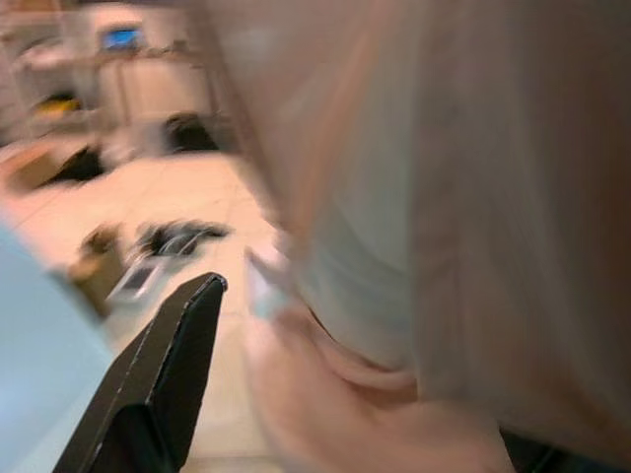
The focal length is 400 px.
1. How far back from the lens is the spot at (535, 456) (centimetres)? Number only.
8.2
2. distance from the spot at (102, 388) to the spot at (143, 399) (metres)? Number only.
0.012
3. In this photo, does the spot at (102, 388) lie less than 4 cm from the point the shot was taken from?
No.
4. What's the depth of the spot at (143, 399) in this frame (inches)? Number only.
2.6
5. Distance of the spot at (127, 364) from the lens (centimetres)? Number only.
7.5
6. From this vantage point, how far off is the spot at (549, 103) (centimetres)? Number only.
7.3
